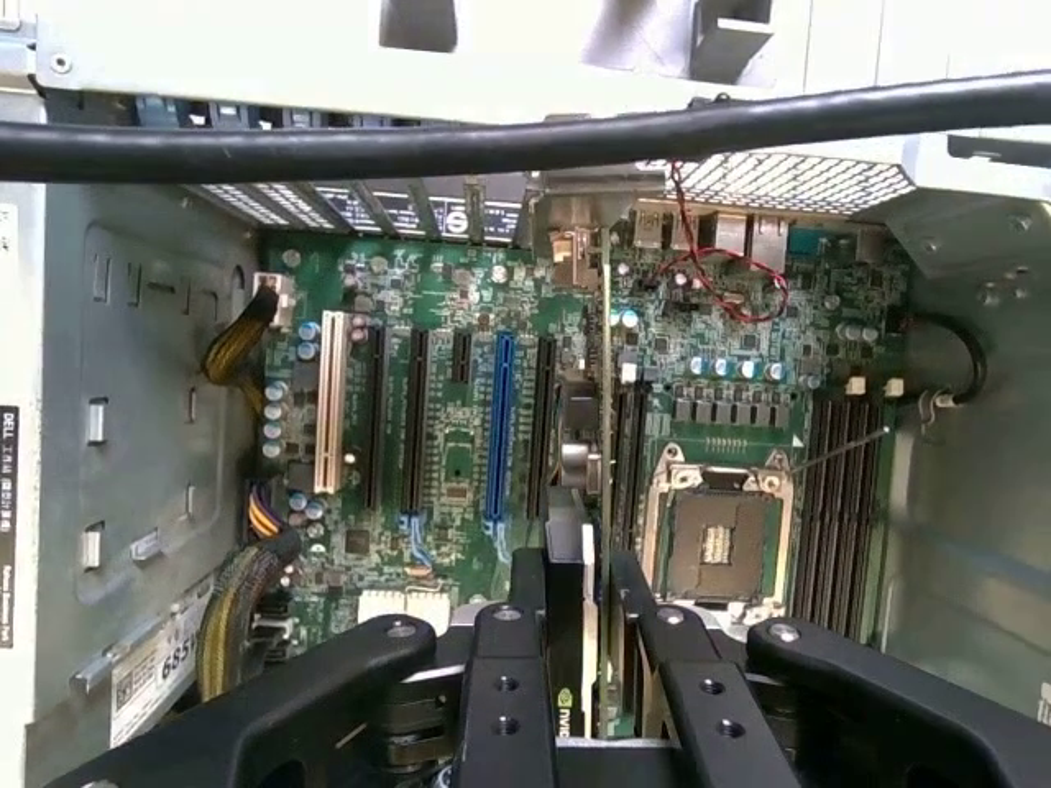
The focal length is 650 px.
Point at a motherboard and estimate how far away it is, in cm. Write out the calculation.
Location: (436, 378)
Edge pixels: (260, 444), (891, 409)
Span in pixels = sqrt((891 - 260)^2 + (444 - 409)^2) = 632 px
Actual span: about 31.9 cm
Distance from the camera = focal length * actual span / span in pixels = 650 * 31.9 / 632 = 32.8 cm
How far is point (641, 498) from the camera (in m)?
0.328
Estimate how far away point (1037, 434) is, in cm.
25.5
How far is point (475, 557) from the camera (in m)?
0.326
